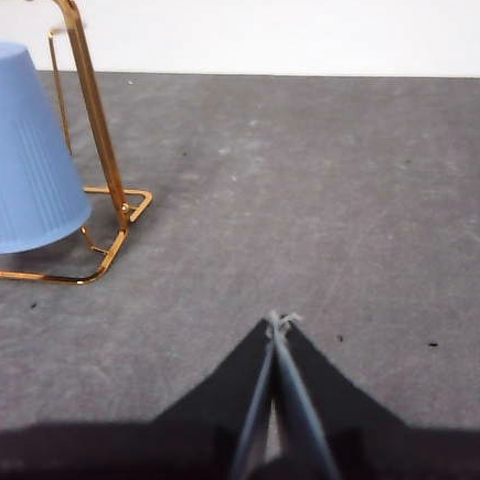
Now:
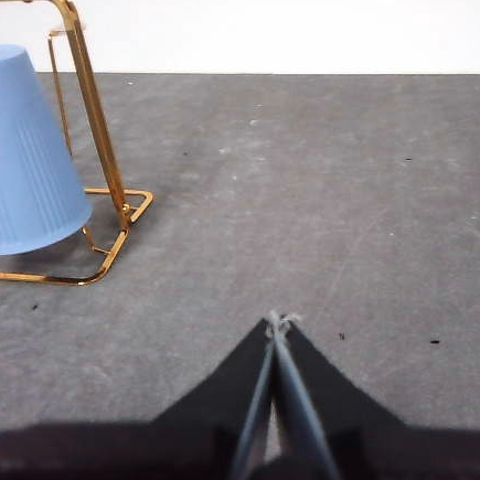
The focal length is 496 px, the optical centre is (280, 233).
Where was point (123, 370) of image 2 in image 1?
[121, 370]
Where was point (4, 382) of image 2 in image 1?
[2, 381]
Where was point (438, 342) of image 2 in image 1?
[436, 345]
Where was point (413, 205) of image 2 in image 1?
[412, 208]
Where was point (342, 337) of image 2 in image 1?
[340, 338]
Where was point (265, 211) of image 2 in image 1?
[264, 212]
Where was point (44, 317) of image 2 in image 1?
[43, 316]
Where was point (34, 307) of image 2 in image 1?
[33, 306]
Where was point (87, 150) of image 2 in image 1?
[87, 149]
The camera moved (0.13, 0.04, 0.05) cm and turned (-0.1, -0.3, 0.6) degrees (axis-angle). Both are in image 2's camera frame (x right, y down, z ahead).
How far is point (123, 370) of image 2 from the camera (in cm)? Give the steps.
In image 1: (121, 370)
Lens distortion: small
With the camera's turn undone = (121, 370) rotated by (0.1, 0.3, -0.6) degrees = (125, 370)
Disparity in x = 125 - 123 = 2 px, too small to triangulate
Estimated depth ≈ 27.5 cm
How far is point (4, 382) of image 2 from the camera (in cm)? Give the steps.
In image 1: (2, 381)
Lens distortion: small
With the camera's turn undone = (2, 381) rotated by (0.1, 0.3, -0.6) degrees = (7, 383)
Disparity in x = 7 - 4 = 3 px, too small to triangulate
Estimated depth ≈ 27.0 cm
